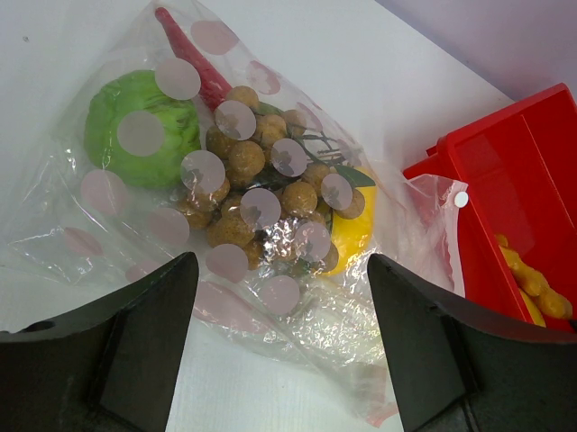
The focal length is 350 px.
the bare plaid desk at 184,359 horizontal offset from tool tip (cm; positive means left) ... not visible
left or right from the fingertips to the green round fruit at 115,155 ... left
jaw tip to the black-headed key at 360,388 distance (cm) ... no black-headed key in view
